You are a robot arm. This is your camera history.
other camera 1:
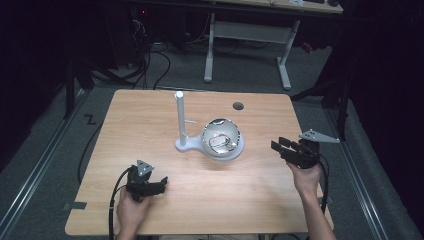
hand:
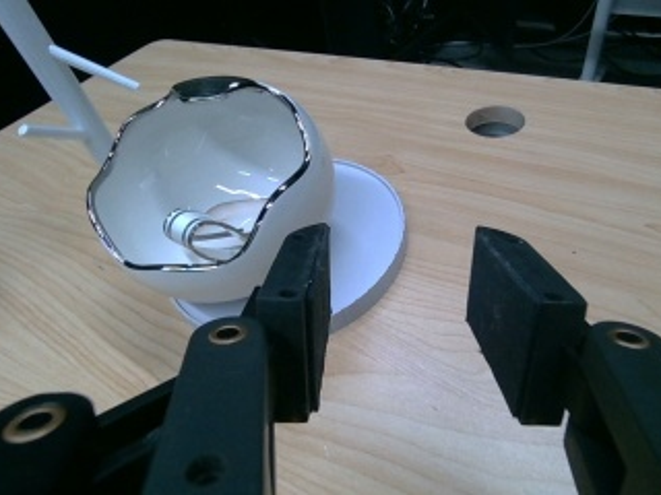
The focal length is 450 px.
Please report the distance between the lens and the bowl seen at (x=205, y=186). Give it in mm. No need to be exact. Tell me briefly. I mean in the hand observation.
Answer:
The bowl seen at (x=205, y=186) sits about 314 millimeters away.
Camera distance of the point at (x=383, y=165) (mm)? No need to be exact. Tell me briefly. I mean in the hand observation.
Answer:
About 366 millimeters from the camera.
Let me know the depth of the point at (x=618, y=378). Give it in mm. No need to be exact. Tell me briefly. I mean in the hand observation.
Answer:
Roughly 59 millimeters from the viewpoint.
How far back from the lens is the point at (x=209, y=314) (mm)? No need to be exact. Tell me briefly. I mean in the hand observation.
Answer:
It's about 279 millimeters away.
